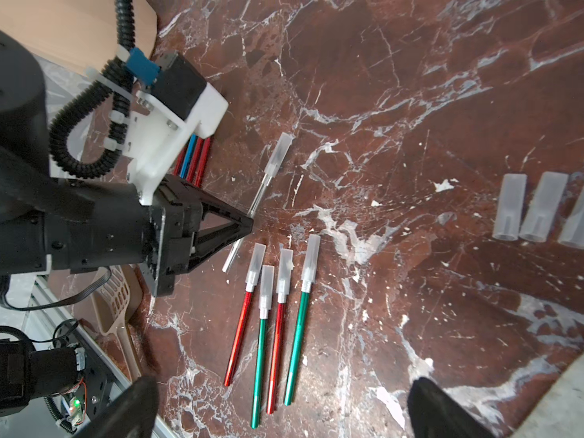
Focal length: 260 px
Question: For alignment with the brown slotted scoop, what lateral step should the arm take?
(A) 0.26 meters to the left
(B) 0.26 meters to the right
Answer: (A)

Question: Are the gripper and the translucent protective cap @ [259, 248] aligned to within 0.03 meters?
(A) Yes
(B) No
Answer: (B)

